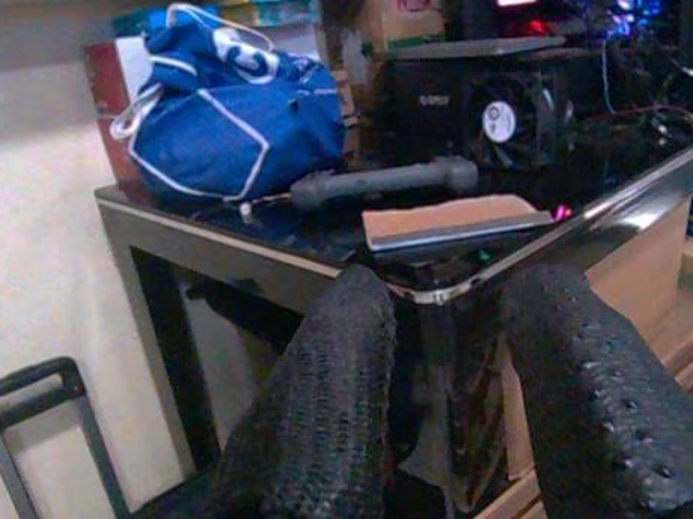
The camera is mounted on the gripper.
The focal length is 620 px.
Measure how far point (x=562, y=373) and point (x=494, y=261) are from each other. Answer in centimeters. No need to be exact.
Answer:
44
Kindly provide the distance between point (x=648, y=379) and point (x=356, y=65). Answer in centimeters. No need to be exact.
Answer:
115
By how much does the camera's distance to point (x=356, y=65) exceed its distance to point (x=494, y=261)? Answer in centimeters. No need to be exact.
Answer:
66
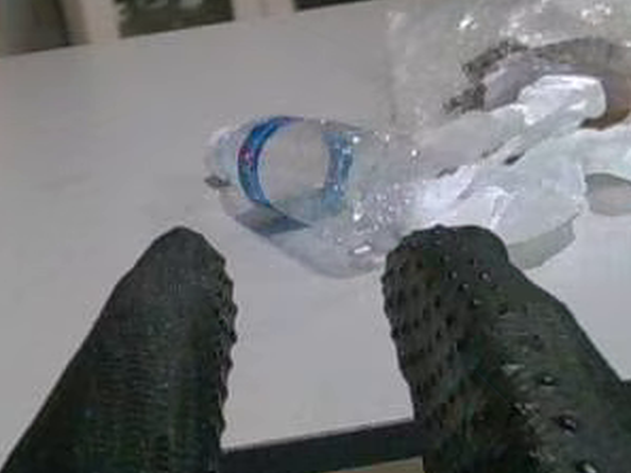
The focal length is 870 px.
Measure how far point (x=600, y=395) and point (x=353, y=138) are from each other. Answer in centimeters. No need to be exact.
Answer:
31
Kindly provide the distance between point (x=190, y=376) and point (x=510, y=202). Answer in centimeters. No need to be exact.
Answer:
30
